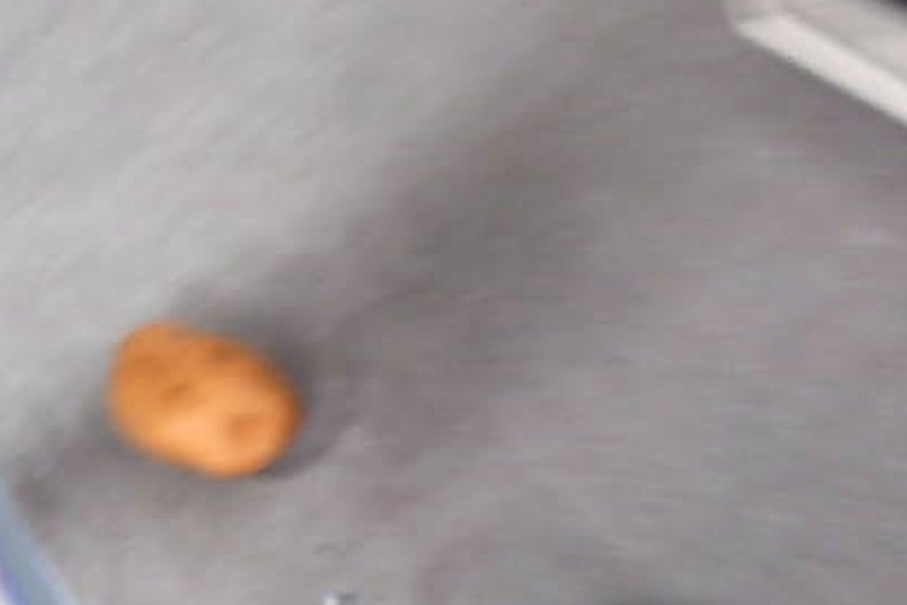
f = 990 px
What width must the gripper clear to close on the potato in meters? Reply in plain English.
The width of the potato is 0.060 meters.
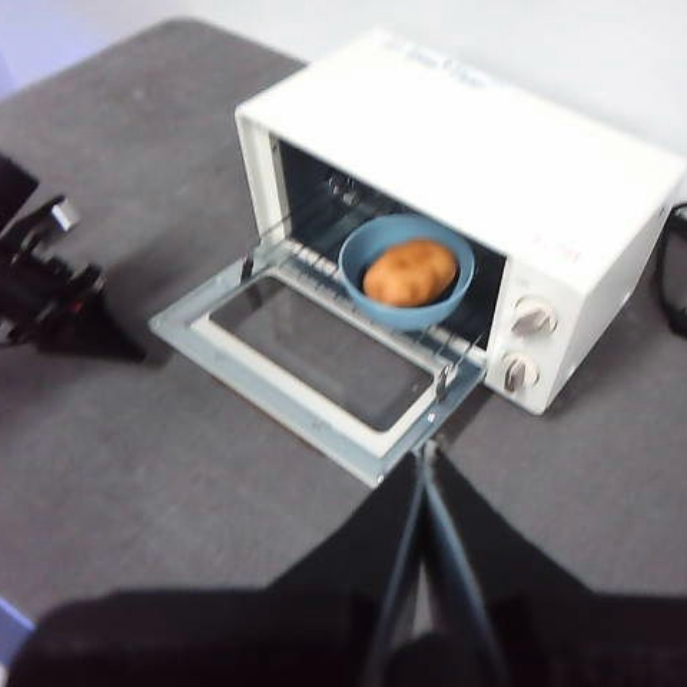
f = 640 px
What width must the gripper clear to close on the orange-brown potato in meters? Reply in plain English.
The width of the orange-brown potato is 0.083 meters.
